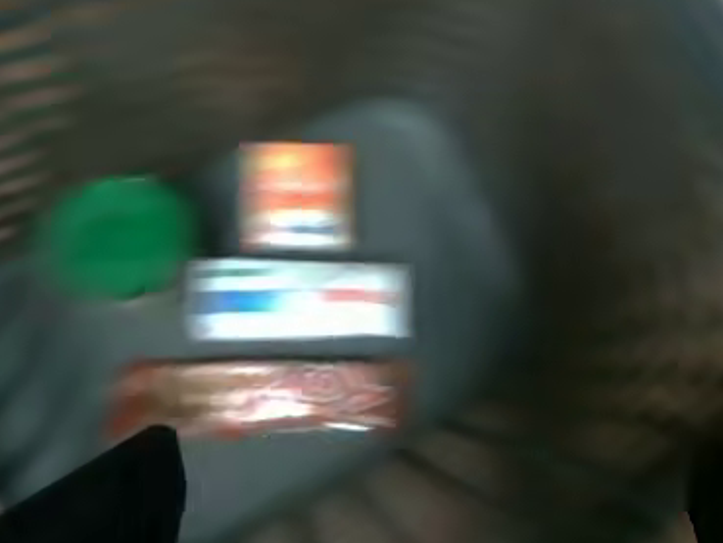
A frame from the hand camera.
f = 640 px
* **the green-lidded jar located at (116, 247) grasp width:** 9.5 cm
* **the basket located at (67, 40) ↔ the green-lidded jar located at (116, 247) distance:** 15.0 cm
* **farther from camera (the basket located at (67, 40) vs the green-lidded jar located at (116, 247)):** the green-lidded jar
